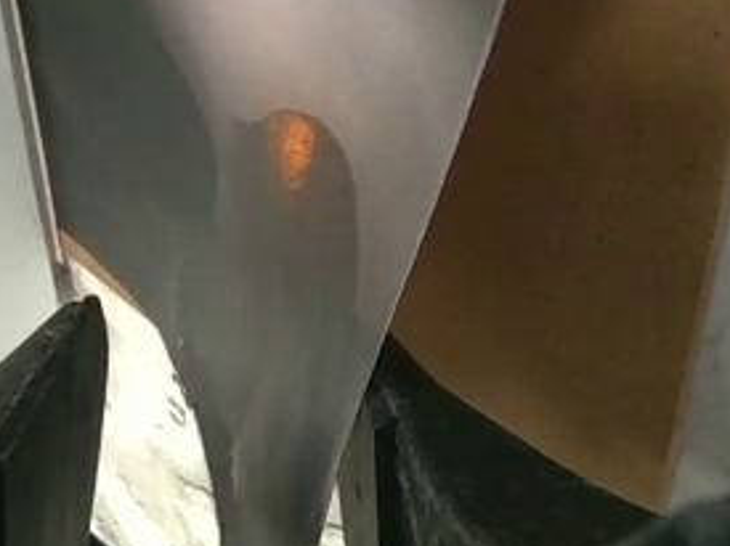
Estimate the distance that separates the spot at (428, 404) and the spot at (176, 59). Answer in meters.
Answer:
0.101 metres
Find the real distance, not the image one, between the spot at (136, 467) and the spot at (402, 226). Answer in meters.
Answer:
0.177 metres
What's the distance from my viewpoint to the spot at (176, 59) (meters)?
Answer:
0.182 metres
